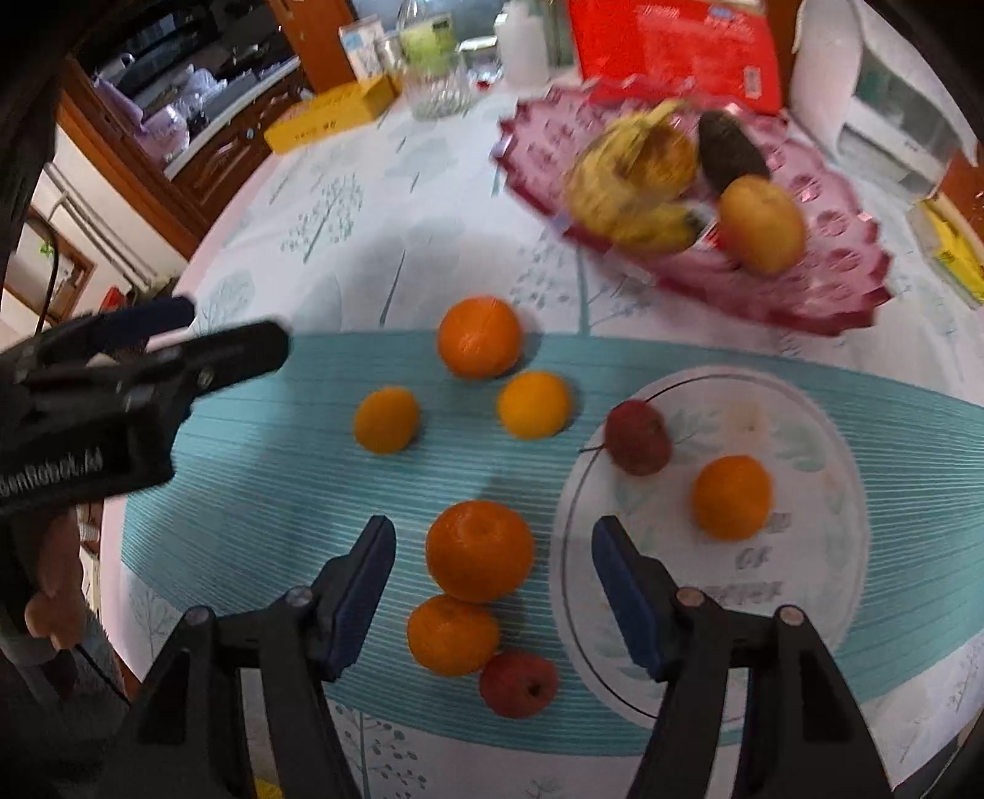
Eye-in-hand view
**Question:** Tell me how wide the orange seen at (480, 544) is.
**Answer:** Looks like 1.8 inches.

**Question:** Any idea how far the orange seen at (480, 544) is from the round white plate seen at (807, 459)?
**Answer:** Approximately 7.4 inches.

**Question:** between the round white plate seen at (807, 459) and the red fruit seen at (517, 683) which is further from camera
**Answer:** The farther one is the round white plate.

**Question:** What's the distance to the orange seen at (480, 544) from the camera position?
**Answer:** The depth is 5.6 inches.

